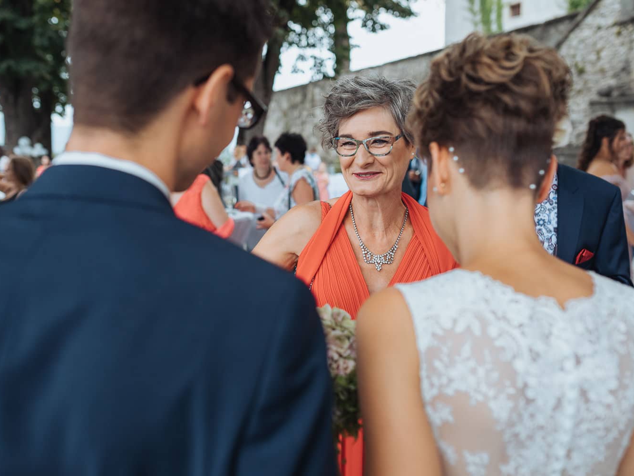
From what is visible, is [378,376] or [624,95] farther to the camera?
[624,95]

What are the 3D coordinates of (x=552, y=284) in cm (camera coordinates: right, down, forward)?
(53, 10, 131)

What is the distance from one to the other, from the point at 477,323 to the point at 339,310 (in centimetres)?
38

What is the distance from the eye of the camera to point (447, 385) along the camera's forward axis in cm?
122

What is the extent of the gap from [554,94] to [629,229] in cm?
523

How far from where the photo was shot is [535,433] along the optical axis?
123 cm

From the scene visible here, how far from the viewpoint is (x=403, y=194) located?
294cm

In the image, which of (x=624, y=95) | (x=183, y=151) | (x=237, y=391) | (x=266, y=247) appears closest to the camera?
(x=237, y=391)

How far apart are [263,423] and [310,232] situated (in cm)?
194

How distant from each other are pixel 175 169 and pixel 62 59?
19.8m

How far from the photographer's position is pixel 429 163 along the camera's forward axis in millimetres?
1441

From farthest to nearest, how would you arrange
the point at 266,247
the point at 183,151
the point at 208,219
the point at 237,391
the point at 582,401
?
the point at 208,219 → the point at 266,247 → the point at 582,401 → the point at 183,151 → the point at 237,391

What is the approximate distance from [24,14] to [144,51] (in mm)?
20078

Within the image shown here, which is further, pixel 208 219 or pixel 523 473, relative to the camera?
pixel 208 219

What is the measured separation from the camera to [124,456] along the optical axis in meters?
0.84

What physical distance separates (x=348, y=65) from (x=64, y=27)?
8330 millimetres

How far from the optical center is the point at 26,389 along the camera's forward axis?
85cm

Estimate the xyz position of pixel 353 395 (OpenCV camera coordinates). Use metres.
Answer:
(0.09, 0.37, 1.39)

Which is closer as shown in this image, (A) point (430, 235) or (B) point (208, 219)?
(A) point (430, 235)

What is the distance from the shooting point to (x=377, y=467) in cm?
126

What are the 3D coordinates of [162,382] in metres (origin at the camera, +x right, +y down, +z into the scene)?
(-0.23, 0.21, 0.85)

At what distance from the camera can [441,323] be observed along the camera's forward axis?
124cm

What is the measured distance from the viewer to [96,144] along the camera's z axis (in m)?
0.99
